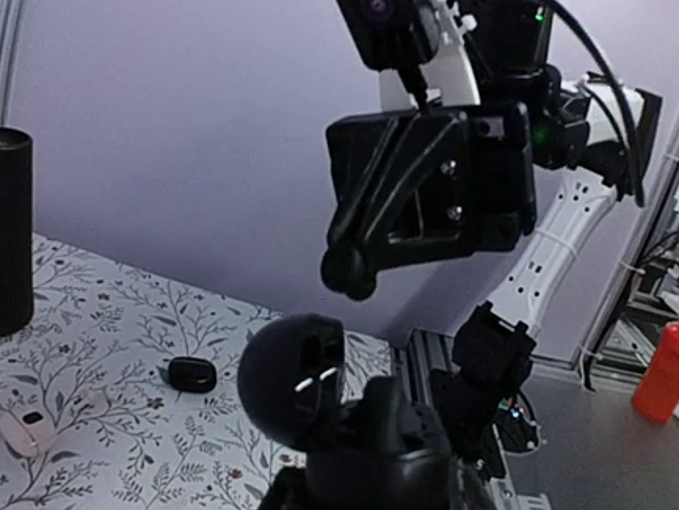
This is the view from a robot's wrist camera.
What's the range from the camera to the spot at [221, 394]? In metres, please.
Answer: 0.56 m
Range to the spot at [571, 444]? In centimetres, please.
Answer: 62 cm
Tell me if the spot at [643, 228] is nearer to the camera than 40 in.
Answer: Yep
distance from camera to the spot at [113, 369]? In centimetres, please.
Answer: 53 cm
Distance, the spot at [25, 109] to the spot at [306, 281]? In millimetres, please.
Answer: 520 mm
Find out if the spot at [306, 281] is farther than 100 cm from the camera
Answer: Nope
